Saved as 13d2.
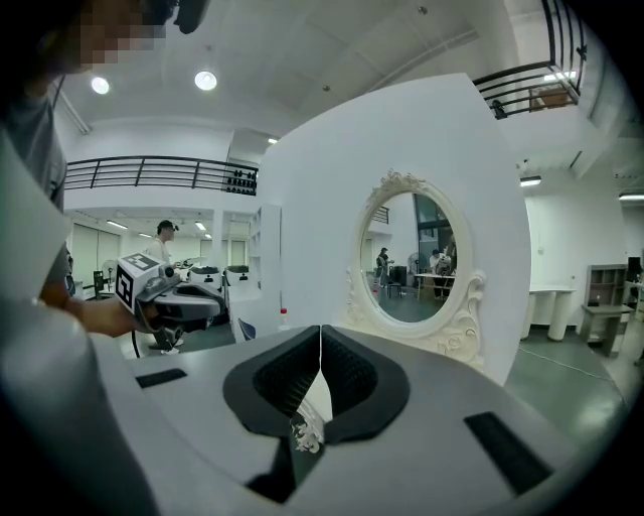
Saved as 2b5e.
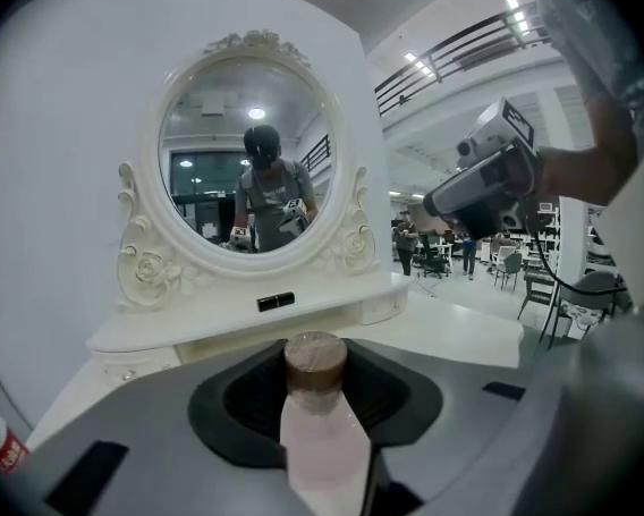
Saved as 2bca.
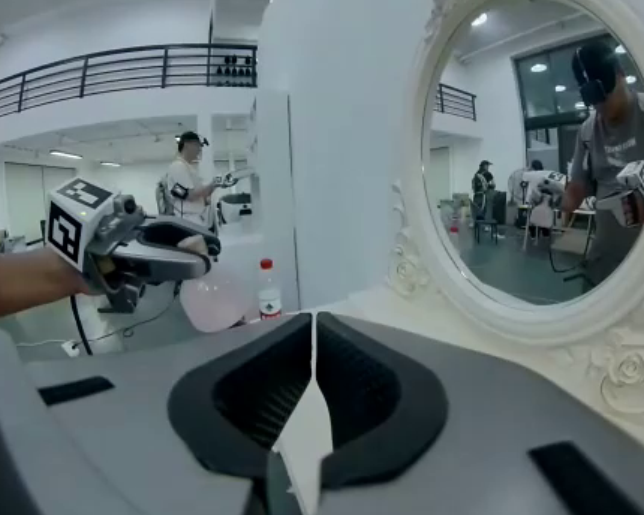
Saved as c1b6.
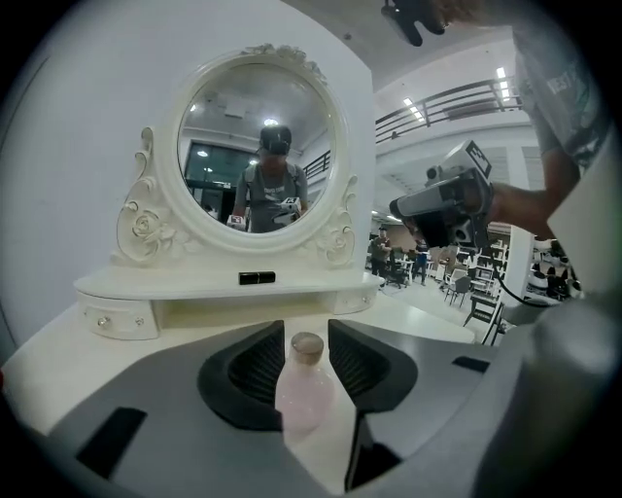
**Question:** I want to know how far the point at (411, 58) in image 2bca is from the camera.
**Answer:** 38 cm

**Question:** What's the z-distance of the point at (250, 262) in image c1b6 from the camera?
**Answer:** 34 cm

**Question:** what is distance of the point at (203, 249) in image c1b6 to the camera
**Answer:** 29 cm

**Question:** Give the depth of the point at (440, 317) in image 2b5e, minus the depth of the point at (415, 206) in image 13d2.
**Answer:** -18 cm

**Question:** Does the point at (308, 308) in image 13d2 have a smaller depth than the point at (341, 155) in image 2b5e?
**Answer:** No

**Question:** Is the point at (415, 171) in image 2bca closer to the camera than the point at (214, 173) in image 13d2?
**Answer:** Yes

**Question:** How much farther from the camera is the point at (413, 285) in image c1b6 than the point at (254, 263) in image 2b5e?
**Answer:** 379 cm

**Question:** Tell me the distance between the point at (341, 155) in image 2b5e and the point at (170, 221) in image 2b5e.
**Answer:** 46 cm

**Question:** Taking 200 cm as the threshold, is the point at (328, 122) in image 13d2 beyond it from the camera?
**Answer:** No

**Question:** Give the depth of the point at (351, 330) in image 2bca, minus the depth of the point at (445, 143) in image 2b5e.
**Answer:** -225 cm

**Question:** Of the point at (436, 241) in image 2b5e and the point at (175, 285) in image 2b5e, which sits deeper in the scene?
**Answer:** The point at (436, 241) in image 2b5e

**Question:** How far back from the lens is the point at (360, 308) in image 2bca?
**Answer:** 62 cm

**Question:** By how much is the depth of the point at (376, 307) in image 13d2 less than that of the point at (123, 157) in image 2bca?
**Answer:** 278 cm

